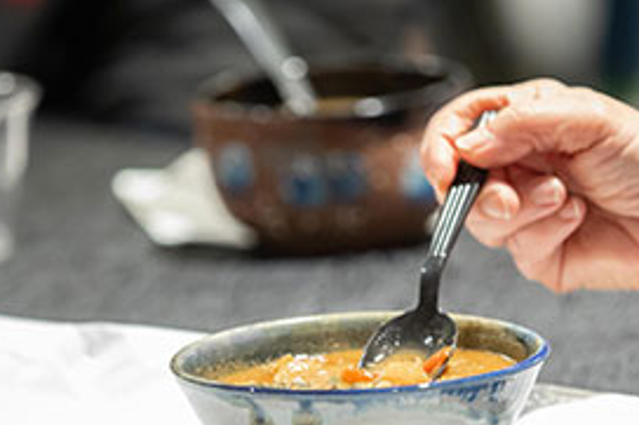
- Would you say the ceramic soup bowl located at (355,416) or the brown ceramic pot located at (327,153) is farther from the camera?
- The brown ceramic pot, by depth.
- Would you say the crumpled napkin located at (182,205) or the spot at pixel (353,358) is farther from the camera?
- The crumpled napkin located at (182,205), by depth.
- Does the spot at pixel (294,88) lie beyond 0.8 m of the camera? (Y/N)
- Y
